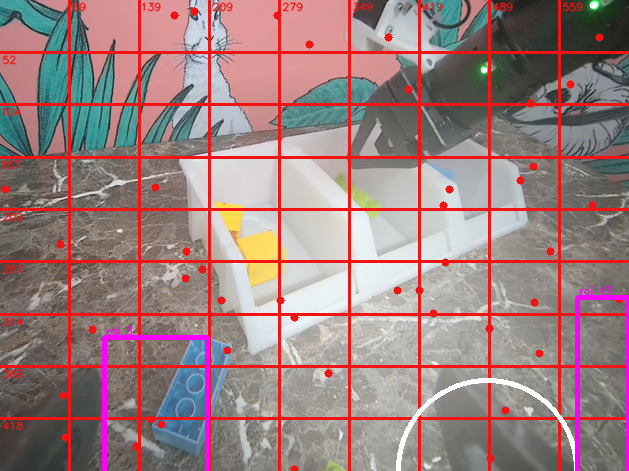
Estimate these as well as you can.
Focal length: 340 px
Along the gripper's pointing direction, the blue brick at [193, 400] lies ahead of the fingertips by 3.4 in.
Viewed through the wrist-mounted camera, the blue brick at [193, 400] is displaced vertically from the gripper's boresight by 5.4 in down.
